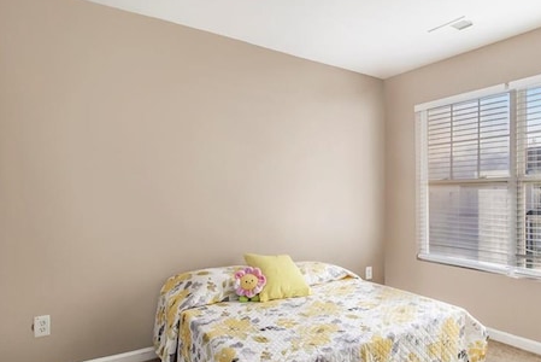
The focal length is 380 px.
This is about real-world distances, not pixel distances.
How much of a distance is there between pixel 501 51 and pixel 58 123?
3.37 m

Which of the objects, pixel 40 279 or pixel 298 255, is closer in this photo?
pixel 40 279

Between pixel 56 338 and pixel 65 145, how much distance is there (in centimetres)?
124

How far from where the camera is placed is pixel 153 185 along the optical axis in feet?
9.19

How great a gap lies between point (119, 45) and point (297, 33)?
131 centimetres

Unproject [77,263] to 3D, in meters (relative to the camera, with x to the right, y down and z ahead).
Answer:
(-1.27, 0.55, 2.53)

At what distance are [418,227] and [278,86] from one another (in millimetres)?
1929

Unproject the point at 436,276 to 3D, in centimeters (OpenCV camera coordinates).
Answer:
(160, 92, 354)

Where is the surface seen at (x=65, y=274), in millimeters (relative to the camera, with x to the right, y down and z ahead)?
(-1326, 611, 2494)

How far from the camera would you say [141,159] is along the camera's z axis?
2764mm

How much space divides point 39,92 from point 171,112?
83cm

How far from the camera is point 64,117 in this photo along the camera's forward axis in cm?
254

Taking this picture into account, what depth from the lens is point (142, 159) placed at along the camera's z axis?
2.77 meters

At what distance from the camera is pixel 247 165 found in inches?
126

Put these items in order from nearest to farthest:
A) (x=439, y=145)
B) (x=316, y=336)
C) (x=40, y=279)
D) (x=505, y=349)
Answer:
1. (x=316, y=336)
2. (x=40, y=279)
3. (x=505, y=349)
4. (x=439, y=145)

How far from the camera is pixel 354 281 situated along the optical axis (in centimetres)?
297

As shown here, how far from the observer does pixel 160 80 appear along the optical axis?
2.87 metres

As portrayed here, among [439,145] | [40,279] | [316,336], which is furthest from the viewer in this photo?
[439,145]

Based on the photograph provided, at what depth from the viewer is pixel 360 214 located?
152 inches

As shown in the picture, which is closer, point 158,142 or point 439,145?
point 158,142

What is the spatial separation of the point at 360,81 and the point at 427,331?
262 cm

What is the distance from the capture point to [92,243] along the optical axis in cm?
258
